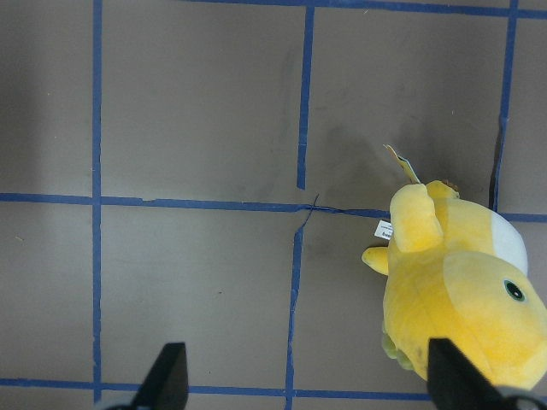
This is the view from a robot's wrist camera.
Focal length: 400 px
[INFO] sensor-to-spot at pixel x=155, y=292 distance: 0.486 meters
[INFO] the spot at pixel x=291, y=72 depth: 0.460 meters
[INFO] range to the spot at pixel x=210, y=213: 0.477 meters
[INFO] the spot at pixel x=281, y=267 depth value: 0.484 meters
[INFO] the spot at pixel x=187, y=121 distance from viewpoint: 0.465 meters
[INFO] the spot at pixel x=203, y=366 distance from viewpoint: 0.496 meters
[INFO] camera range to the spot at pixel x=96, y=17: 0.452 meters
